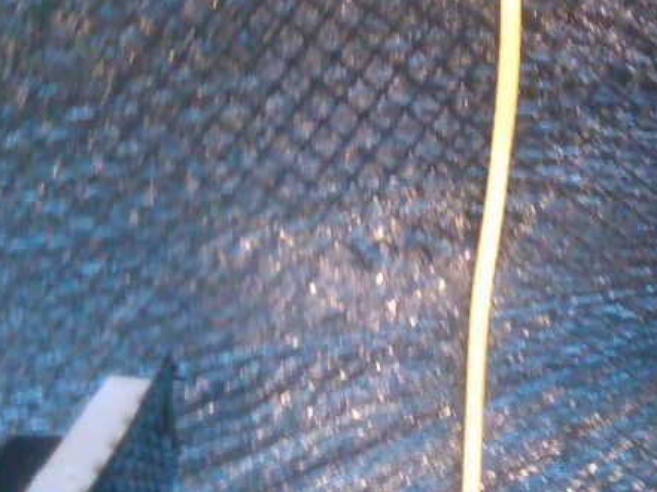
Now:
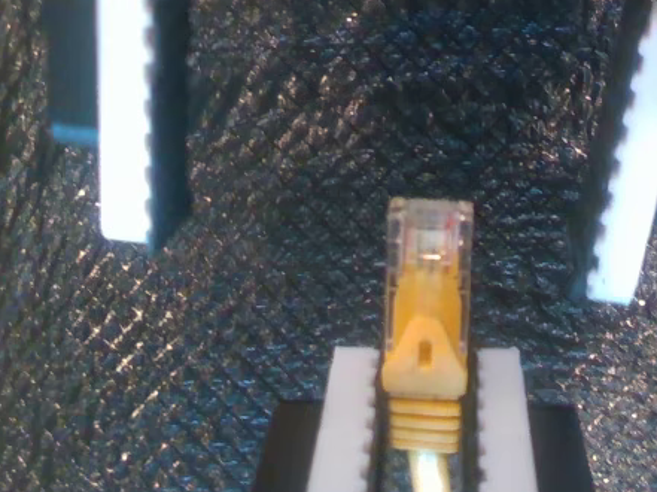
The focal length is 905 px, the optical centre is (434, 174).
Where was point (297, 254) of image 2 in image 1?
out of view
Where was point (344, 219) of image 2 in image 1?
out of view
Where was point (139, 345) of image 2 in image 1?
out of view
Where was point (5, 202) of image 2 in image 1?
out of view
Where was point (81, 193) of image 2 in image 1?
out of view
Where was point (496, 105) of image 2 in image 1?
out of view
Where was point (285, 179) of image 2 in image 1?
out of view
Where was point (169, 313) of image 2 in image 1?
out of view
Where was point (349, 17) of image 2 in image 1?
out of view
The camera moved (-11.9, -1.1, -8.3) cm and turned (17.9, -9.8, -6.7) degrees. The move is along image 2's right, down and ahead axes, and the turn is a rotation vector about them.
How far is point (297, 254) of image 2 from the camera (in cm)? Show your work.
In image 1: out of view, so can't triangulate
Depth by eye ≈ 37.1 cm
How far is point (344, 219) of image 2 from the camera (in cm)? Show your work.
In image 1: out of view, so can't triangulate
Depth by eye ≈ 36.8 cm
